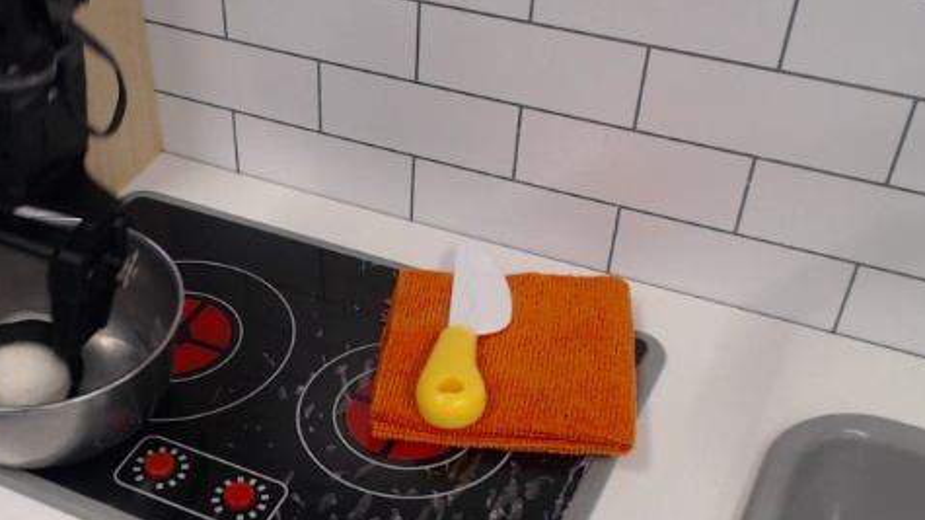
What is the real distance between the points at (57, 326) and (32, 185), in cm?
5.4
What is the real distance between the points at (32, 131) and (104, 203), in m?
0.034
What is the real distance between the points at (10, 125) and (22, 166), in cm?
1.6
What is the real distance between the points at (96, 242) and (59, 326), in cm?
3.9
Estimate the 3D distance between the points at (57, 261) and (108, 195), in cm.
3.0
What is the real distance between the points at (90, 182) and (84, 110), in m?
0.029
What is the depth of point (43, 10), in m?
0.384
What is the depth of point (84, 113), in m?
0.440
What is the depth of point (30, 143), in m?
0.412
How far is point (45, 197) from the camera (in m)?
0.421
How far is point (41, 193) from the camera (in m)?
0.423
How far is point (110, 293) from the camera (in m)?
0.457
